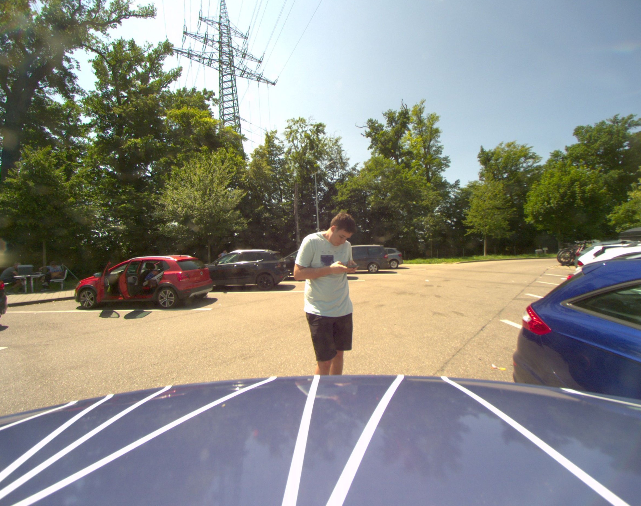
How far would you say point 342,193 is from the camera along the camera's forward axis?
90.4ft

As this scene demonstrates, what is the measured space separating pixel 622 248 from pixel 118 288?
15.6 m

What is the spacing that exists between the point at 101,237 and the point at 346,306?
24.8m

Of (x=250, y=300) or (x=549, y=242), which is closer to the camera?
(x=250, y=300)

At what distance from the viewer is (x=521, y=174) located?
38577 mm

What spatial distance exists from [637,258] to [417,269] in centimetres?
1451

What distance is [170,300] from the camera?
22.3 ft

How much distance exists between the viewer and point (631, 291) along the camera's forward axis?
148 centimetres

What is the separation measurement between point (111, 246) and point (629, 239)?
91.7ft

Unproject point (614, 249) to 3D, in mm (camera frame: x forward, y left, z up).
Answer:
(7875, -9213, 112)

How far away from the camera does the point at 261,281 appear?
9447 mm

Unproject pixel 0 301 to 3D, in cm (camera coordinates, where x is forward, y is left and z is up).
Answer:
(547, 718, -108)

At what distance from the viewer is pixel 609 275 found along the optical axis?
11.3ft

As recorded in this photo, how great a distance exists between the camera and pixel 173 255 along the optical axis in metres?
20.1

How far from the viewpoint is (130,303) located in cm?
678

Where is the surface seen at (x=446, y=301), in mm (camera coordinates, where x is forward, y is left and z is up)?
(7228, -3663, -1408)

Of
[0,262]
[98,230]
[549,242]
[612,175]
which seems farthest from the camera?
[612,175]

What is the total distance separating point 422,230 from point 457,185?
15.9m

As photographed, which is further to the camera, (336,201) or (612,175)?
(612,175)

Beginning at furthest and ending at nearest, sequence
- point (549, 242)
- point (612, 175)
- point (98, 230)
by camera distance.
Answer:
point (612, 175), point (549, 242), point (98, 230)

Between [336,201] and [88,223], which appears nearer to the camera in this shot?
[88,223]

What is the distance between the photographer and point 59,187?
12218 millimetres

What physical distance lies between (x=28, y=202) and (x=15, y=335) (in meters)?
9.96
